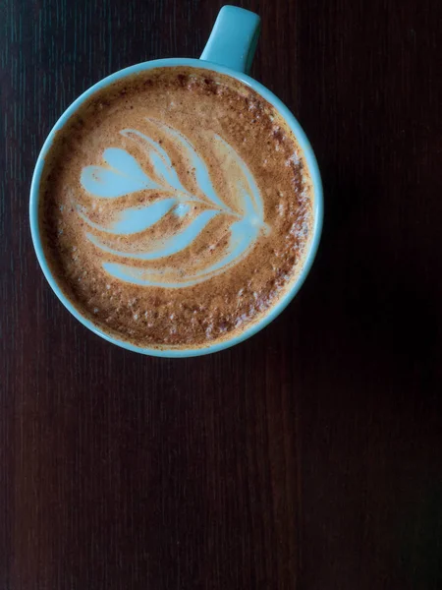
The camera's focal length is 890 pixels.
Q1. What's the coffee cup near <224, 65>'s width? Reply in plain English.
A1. I'd put it at 9.4 centimeters.

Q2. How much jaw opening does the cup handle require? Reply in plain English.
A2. Approximately 1.5 centimeters.

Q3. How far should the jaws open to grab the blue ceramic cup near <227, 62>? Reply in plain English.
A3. 8.8 centimeters

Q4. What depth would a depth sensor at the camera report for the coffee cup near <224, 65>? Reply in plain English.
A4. That's 28.7 centimeters.

